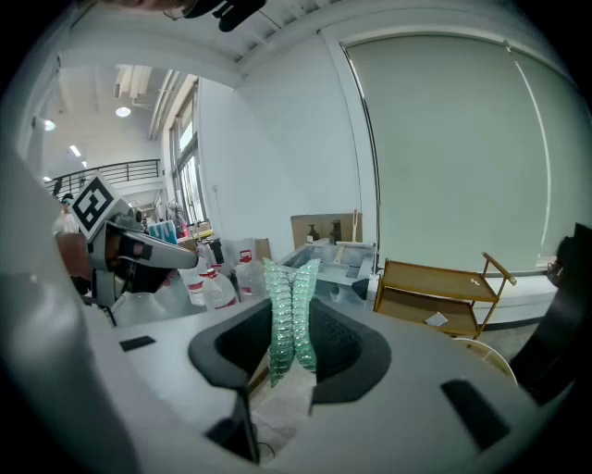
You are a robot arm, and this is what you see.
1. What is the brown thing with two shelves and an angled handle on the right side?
A small cart
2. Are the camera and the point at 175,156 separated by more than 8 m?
no
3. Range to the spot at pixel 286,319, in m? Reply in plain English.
The camera is separated from the spot at pixel 286,319 by 0.10 m.
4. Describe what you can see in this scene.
You are in a bright indoor space with white walls, and a large pale green blind covers part of the right side. Translucent green, ridged gripper fingers are in front of you, with a brown two-shelf cart to the right and white containers with red markings to the left. Farther back on the left there are ceiling lights, tall windows and a dark railing.
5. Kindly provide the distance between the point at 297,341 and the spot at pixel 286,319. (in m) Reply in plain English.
As the crow flies, the point at 297,341 to the spot at pixel 286,319 is 0.02 m.
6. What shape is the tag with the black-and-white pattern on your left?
It is square, tilted so that it looks like a diamond.
